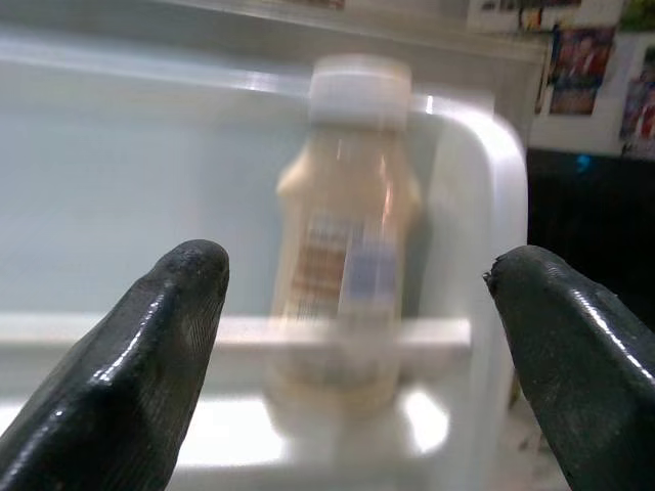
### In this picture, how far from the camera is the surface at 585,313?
7.0 centimetres

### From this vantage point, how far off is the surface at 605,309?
7.0 centimetres

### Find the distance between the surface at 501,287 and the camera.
9.6 centimetres

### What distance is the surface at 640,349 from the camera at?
6.3 centimetres

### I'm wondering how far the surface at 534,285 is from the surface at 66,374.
8.1 centimetres

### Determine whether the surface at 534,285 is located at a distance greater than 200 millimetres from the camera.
nope

